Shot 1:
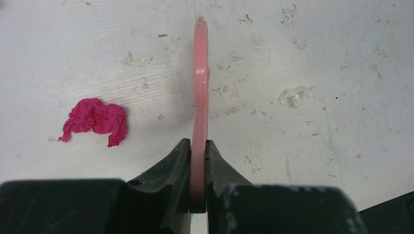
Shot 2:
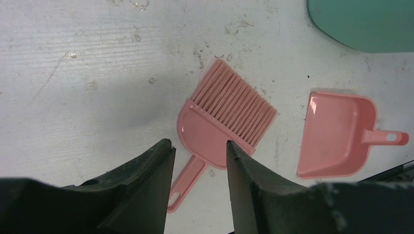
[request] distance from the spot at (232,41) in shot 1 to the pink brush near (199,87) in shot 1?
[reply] The distance of the spot at (232,41) in shot 1 from the pink brush near (199,87) in shot 1 is about 182 mm.
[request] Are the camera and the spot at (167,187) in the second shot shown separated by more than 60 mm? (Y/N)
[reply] Y.
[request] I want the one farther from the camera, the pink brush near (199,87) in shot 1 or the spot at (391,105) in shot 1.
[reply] Comparing the spot at (391,105) in shot 1 and the pink brush near (199,87) in shot 1, the more distant object is the spot at (391,105) in shot 1.
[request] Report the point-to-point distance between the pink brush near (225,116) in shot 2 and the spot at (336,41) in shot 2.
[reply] A string stretched from the pink brush near (225,116) in shot 2 to the spot at (336,41) in shot 2 would measure 218 mm.
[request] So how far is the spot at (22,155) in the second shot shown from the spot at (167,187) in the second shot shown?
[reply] distance from the spot at (22,155) in the second shot shown to the spot at (167,187) in the second shot shown is roughly 172 mm
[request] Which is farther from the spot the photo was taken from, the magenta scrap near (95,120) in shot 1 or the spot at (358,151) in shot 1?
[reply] Comparing how far the magenta scrap near (95,120) in shot 1 and the spot at (358,151) in shot 1 are from the camera, the farther is the spot at (358,151) in shot 1.
